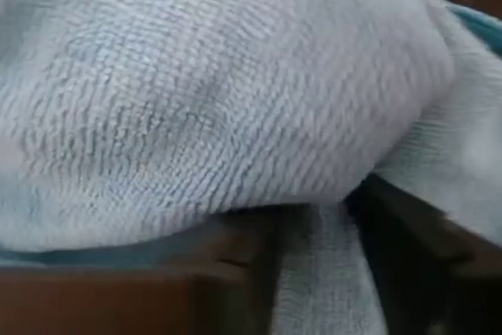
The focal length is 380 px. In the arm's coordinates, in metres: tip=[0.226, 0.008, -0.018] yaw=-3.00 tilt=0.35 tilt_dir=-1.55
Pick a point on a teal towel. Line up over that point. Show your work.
Teal towel: at (309, 264)
Going straight down, the gripper lands at: (319, 195)
Gap right in the picture ≈ -0.003 m
Gap up in the picture ≈ -0.017 m
Picture right, in the arm's axes = (cos(yaw), sin(yaw)) = (cos(-3.00), sin(-3.00)) = (-0.990, -0.141)
Picture up, in the arm's axes = (-sin(yaw), cos(yaw)) = (0.141, -0.990)
Move = gap right * picture right + gap up * picture up = -0.003 * (-0.990, -0.141) + (-0.017) * (0.141, -0.990) = (0.001, 0.017) m
New position = tip + move = (0.226, 0.008) + (0.001, 0.017) = (0.227, 0.025) m
Length of the move = sqrt(0.001^2 + 0.017^2) = 0.017 m
Lined up before moving (within 0.02 m)? 0.017 < 0.02, so yes
